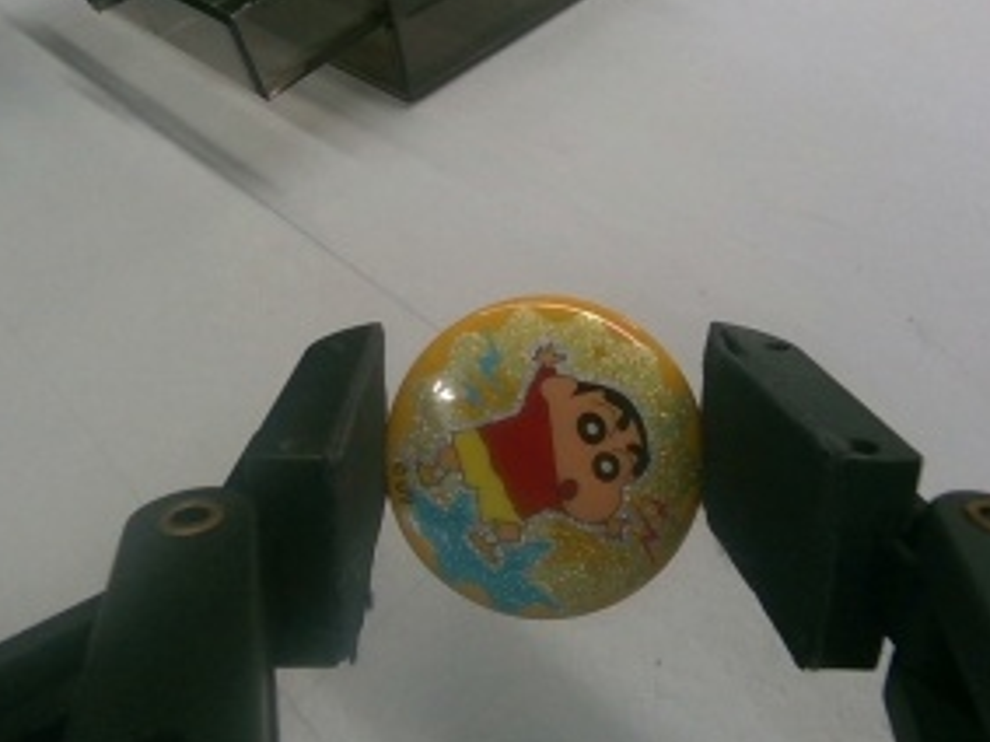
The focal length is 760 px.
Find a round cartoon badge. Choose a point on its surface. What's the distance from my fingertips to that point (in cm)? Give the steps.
Where the fingertips would meet: at (537, 400), depth ≈ 11.2 cm
Round cartoon badge: at (543, 428), depth ≈ 8.8 cm
Ahead = object depth - fingertip depth = 8.8 - 11.2 = -2.4 cm
Right of the fingertips ≈ -0.1 cm
Down from the fingertips ≈ 0.1 cm
Straight-line distance = sqrt(ahead^2 + right^2 + down^2) = sqrt((-2.4)^2 + (-0.1)^2 + 0.1^2) = 2.4 cm
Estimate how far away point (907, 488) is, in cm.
7.1
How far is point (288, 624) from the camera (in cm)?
7.7
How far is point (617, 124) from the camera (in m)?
0.277
